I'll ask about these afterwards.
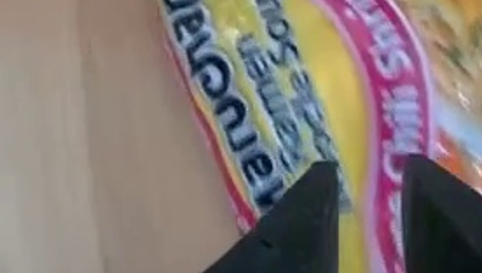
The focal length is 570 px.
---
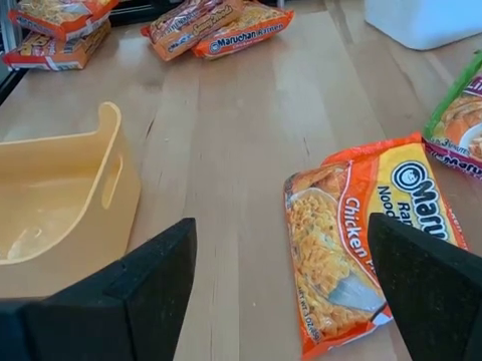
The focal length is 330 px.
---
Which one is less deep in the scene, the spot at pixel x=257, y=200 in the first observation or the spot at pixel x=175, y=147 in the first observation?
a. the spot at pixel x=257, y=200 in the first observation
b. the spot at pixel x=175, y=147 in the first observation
a.

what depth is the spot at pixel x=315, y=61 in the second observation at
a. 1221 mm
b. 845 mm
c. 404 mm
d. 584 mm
c.

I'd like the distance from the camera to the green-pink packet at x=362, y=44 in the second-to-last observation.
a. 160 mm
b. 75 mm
a.

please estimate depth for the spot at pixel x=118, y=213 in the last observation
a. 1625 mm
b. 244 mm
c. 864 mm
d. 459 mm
b.

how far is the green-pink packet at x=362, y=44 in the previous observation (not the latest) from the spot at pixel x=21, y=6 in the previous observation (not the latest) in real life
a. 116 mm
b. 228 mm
a.

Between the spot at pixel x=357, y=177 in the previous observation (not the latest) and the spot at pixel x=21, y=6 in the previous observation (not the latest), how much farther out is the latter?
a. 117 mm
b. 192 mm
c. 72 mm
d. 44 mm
d.

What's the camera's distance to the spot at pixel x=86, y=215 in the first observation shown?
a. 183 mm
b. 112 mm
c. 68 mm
a.

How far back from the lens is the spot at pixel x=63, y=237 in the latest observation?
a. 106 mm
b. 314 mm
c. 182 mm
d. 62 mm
c.

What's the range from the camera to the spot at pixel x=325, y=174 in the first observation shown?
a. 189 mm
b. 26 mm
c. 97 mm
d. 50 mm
c.

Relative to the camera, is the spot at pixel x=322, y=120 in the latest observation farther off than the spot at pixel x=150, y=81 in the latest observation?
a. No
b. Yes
a.

